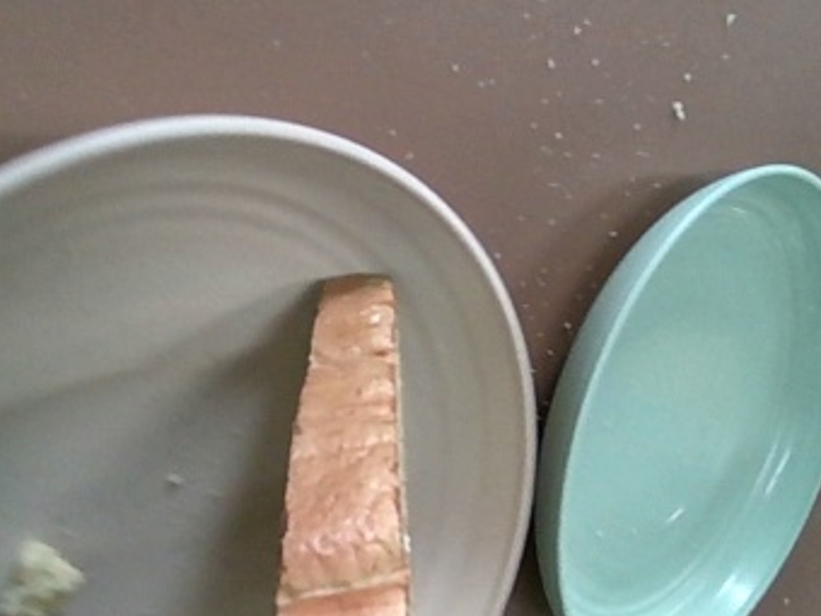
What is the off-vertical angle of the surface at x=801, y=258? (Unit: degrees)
52
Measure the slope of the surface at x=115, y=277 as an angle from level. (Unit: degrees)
9
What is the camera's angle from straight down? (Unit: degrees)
45
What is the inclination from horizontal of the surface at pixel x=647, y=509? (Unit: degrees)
3
